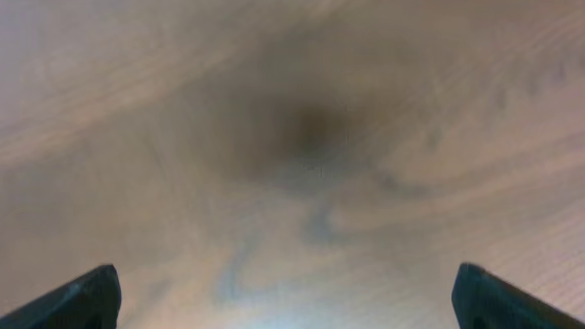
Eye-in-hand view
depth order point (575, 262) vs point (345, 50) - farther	point (345, 50)
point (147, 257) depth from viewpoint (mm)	302
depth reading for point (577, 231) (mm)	276
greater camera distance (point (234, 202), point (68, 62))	point (68, 62)
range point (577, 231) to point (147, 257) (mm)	363
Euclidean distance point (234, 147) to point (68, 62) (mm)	228
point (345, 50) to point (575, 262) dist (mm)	269
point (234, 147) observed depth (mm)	327
